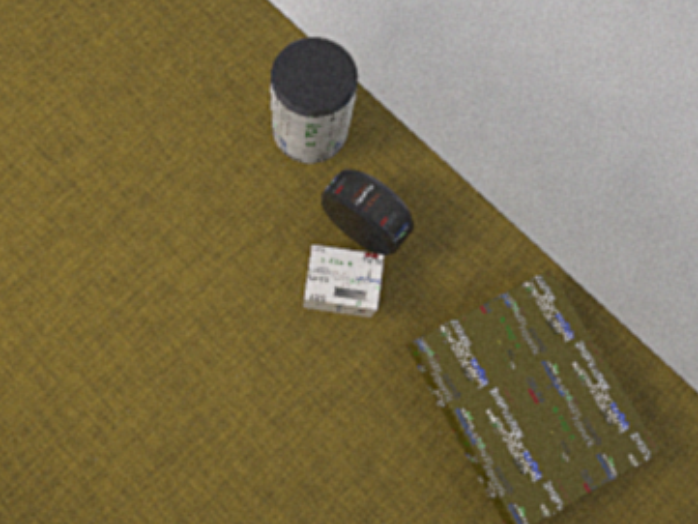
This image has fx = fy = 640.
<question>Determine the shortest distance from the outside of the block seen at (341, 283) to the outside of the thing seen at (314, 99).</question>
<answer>94 mm</answer>
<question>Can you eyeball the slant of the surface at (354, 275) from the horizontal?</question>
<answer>0°</answer>
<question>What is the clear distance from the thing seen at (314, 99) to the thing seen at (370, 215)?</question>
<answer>30 mm</answer>
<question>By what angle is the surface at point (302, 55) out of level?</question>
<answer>0°</answer>
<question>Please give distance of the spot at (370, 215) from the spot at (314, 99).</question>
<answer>107 mm</answer>
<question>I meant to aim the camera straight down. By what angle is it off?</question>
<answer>14°</answer>
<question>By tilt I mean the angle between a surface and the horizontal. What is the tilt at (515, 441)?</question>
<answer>0°</answer>
